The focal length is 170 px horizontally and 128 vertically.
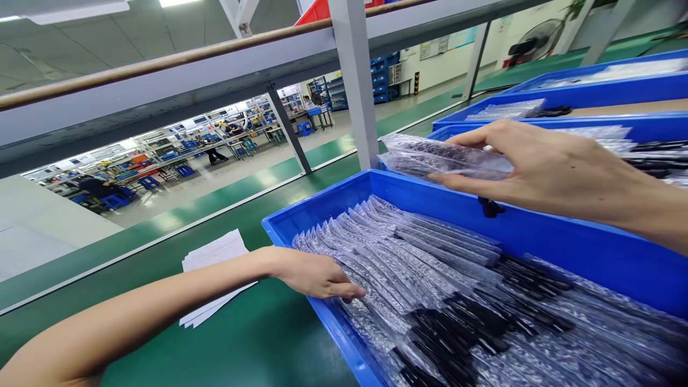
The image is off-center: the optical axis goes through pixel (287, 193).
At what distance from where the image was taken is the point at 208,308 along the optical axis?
1.339ft

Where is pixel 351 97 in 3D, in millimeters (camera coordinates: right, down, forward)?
(146, -289, 382)

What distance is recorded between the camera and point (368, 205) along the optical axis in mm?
481

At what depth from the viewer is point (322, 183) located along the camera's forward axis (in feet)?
2.793

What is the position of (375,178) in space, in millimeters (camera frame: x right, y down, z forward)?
(238, -50, 455)

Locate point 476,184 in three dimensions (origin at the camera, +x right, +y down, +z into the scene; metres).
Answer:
(0.185, -0.011, 0.165)

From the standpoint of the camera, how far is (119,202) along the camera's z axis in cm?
481.6

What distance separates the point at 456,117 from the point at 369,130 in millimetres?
551

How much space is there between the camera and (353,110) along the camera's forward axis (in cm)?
39.8

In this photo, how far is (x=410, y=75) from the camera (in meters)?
4.920

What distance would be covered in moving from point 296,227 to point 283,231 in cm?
4.2

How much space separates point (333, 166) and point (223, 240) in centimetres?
75.4

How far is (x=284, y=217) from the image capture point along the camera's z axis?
428 millimetres

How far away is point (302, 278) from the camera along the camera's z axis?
19.0cm

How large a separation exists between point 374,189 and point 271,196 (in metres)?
0.493

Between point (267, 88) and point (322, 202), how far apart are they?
2.108 ft

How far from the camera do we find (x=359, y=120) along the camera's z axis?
0.409m
